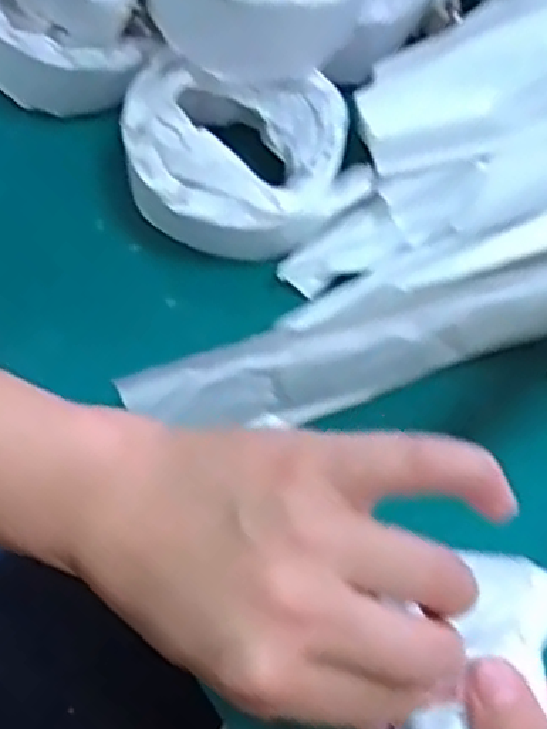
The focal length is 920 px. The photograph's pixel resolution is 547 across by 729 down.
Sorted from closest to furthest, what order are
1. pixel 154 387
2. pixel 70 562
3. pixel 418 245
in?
pixel 70 562 < pixel 154 387 < pixel 418 245

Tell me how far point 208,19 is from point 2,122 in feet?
0.416

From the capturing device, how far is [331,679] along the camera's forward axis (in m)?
0.238

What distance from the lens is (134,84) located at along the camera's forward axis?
1.331 ft

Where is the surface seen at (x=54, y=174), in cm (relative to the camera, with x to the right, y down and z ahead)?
(-10.8, -9.4, 44.7)

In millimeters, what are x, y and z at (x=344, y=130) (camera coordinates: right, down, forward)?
(31, -103, 409)

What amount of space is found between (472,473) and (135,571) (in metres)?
0.096

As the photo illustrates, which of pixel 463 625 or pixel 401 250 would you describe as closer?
pixel 463 625

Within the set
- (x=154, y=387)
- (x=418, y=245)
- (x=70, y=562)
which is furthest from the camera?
(x=418, y=245)

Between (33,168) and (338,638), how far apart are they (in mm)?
306

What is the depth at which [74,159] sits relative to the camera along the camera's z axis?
0.447m

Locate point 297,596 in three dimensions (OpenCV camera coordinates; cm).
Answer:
(0.6, 5.8, 22.8)

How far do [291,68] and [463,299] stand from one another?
12.9 cm

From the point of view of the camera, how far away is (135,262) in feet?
1.418

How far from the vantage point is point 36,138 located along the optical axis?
0.453 metres

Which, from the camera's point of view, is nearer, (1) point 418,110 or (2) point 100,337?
(1) point 418,110

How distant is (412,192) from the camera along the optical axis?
0.401 metres

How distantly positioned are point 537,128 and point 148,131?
0.161 metres

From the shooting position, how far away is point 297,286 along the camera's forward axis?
1.405 feet

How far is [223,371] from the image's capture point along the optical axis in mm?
377

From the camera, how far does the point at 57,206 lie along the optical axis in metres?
0.442

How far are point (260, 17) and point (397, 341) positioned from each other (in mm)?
151

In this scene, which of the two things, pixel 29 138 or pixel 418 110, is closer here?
pixel 418 110
